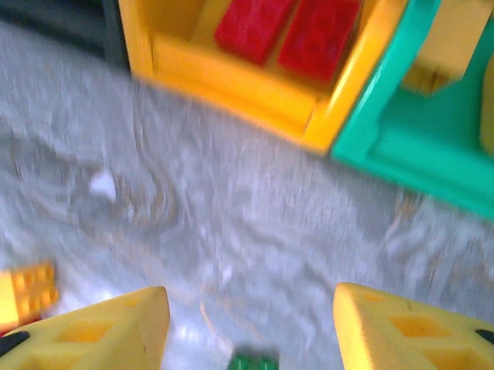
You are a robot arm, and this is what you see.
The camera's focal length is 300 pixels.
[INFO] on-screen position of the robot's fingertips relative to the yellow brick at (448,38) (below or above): below
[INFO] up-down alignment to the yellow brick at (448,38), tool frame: 75mm up
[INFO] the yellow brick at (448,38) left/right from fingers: 98mm right
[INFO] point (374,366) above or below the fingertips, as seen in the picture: below
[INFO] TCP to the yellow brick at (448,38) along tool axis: 94mm
